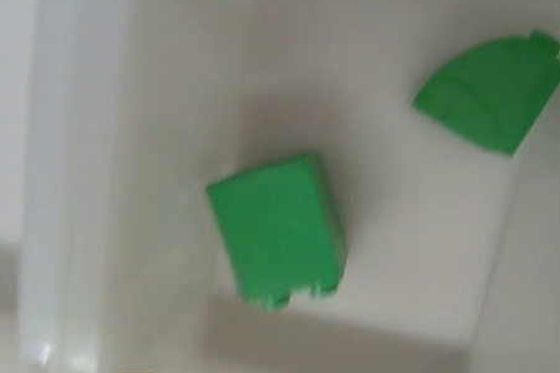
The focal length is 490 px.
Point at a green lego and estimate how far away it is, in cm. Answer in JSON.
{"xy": [276, 212], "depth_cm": 14.2}
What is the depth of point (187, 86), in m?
0.120
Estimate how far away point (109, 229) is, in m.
0.102
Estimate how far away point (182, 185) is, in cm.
13.2
